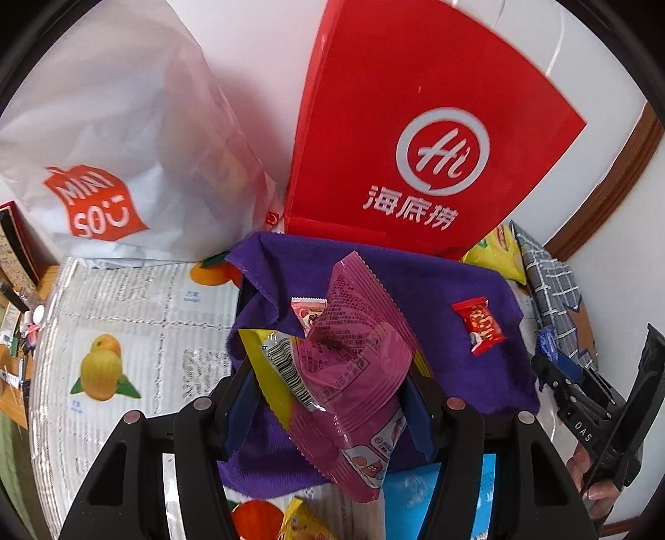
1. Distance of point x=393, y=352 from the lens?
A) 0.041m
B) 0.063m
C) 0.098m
C
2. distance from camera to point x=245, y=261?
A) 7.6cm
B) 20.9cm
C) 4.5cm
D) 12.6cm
B
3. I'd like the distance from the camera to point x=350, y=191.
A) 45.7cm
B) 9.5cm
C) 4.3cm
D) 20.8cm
D
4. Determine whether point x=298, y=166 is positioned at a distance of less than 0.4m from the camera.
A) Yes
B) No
A
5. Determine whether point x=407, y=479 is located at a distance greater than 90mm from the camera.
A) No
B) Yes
B
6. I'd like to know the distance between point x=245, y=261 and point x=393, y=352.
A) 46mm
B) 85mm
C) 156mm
C
